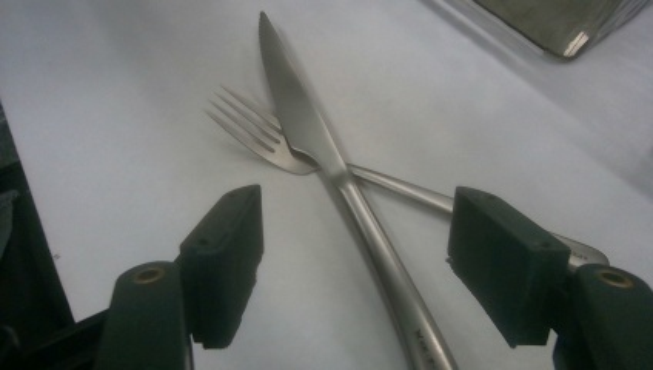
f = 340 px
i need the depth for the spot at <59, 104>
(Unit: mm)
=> about 206 mm
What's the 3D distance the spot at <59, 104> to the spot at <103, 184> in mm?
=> about 73 mm
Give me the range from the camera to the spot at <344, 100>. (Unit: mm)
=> about 189 mm
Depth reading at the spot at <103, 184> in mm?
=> about 180 mm
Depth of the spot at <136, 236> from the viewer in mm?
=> about 165 mm
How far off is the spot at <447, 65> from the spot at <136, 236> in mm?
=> about 192 mm
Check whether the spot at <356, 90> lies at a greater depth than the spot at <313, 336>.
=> yes
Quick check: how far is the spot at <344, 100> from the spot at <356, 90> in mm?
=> about 10 mm
